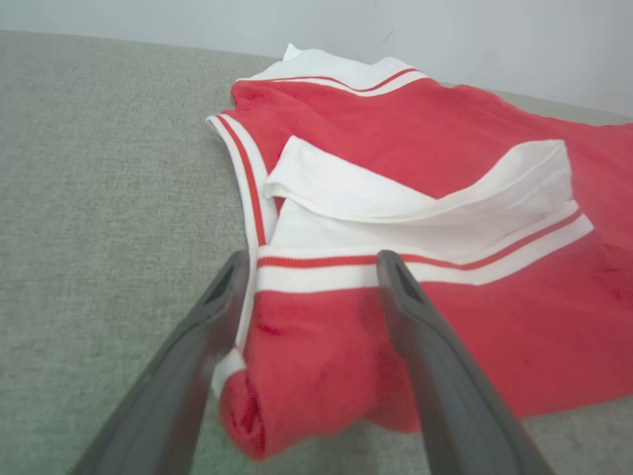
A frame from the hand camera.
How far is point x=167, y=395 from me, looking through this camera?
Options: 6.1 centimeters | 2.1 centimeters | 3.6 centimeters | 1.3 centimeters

6.1 centimeters

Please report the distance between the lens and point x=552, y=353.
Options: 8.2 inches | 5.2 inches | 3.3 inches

5.2 inches

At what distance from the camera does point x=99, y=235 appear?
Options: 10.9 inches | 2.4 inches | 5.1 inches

5.1 inches

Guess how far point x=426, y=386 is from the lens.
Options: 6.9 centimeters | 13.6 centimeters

6.9 centimeters

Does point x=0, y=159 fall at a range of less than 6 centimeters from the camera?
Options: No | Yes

No

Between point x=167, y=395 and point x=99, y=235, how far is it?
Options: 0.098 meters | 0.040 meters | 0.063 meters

0.098 meters

